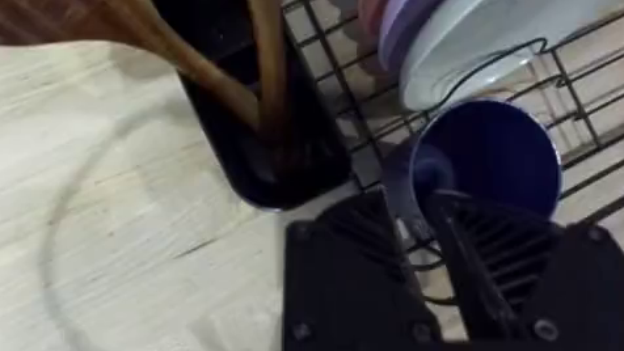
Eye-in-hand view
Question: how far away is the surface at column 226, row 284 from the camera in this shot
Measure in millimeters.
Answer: 333

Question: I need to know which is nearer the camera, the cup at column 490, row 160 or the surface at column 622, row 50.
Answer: cup at column 490, row 160

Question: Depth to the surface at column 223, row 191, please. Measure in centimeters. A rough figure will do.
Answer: 34

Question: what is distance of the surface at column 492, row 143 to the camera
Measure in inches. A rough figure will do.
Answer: 11

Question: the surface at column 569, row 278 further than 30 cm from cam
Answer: No

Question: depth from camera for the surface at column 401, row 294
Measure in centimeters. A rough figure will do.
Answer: 13

